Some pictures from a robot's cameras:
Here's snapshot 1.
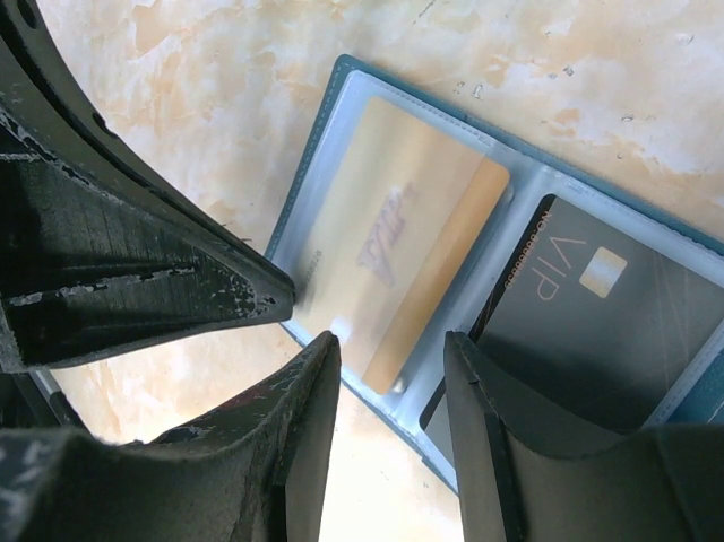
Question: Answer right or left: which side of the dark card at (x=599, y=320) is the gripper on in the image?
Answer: left

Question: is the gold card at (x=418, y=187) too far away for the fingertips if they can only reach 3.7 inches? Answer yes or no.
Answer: no

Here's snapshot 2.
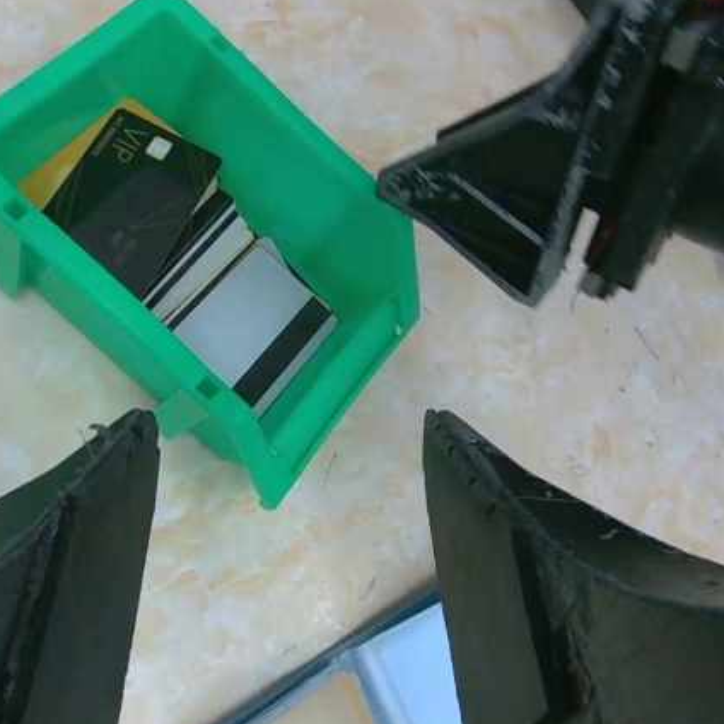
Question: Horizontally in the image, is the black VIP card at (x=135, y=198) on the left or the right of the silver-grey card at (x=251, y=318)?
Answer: left

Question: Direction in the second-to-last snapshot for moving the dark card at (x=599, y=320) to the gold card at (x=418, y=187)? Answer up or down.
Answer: up

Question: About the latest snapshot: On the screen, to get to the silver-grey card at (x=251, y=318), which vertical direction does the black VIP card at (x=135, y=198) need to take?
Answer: down

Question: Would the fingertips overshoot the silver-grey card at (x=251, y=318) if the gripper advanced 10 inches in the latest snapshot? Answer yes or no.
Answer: yes

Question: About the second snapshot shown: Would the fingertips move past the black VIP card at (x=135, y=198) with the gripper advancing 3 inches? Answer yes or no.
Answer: no

